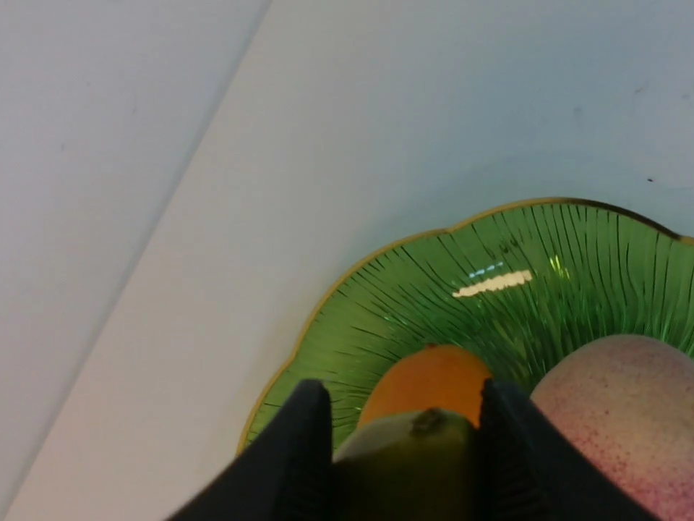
Q: How far apart are point x=643, y=249 and point x=62, y=167 in real space, point to point? [m] Reply in plain English.
A: The real-world distance between point x=643, y=249 and point x=62, y=167 is approximately 0.264 meters.
Q: In terms of distance from the camera, does point x=123, y=460 exceed point x=643, y=249?
A: yes
Q: please estimate depth for point x=409, y=167
[m] Reply in plain English.
A: Point x=409, y=167 lies at roughly 0.342 meters from the camera.
Q: distance from camera to point x=3, y=30? [m] Reply in plain English.
A: The z-distance from the camera to point x=3, y=30 is 0.275 meters.
Q: Give me the range from the camera to point x=62, y=167. [m] Reply in plain English.
A: The distance between the lens and point x=62, y=167 is 0.321 meters.
Q: For this image, determine the depth of point x=517, y=207. [m] Reply in plain English.
A: The distance from the camera to point x=517, y=207 is 0.267 meters.
